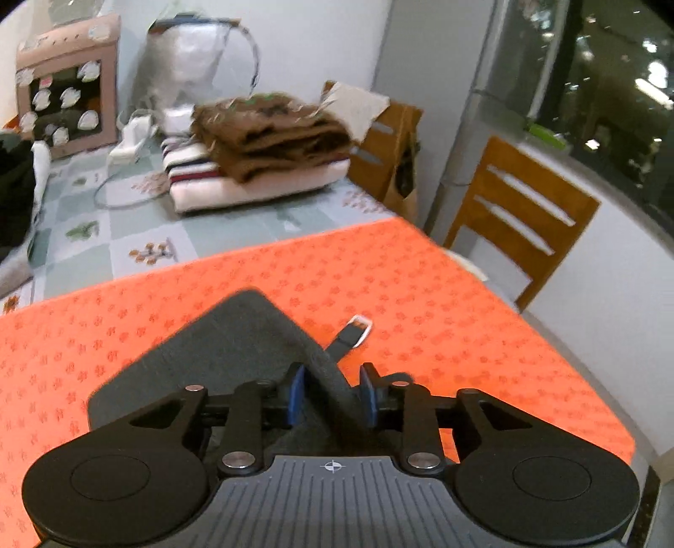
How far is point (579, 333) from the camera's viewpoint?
1.282 metres

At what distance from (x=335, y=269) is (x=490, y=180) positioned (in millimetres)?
805

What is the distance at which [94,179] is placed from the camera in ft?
1.448

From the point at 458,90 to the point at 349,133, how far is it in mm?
837

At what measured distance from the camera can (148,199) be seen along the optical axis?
0.411m

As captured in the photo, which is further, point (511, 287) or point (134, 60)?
point (511, 287)

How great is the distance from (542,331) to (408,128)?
131.6 centimetres

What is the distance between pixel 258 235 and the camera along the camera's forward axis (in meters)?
0.382

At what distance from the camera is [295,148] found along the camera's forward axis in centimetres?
38.1

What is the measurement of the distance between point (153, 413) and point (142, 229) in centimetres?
36.2

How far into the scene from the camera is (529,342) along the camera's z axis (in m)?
0.324

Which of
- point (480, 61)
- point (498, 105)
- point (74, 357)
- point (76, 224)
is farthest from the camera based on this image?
point (498, 105)

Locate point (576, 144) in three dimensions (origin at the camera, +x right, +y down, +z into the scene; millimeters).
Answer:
(1186, -730, 1072)

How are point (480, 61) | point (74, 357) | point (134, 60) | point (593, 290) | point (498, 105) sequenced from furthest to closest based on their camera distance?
point (593, 290) > point (498, 105) > point (480, 61) > point (134, 60) > point (74, 357)

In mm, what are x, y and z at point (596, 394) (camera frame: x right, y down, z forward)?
(326, 124, 277)

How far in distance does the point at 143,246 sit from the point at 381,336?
291 mm

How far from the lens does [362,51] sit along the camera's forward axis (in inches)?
40.42

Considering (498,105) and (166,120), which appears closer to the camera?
(166,120)

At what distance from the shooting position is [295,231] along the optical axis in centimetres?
40.3

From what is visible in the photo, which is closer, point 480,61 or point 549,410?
point 549,410

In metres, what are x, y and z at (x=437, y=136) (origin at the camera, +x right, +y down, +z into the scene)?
(0.398, -0.600, 1.058)

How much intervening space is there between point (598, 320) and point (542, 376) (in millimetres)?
1423

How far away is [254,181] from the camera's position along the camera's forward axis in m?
0.389
